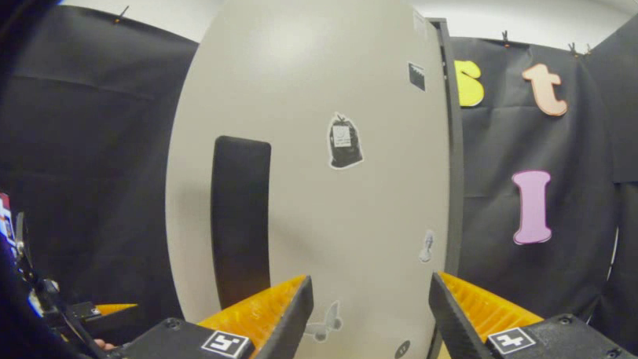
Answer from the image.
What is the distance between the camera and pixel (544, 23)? About 629 mm.
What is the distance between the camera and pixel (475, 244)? About 739 mm.
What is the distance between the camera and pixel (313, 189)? About 211 mm.
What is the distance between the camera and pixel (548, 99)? About 645 mm.
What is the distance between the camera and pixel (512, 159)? About 716 mm.
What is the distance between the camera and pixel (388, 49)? About 280 mm.
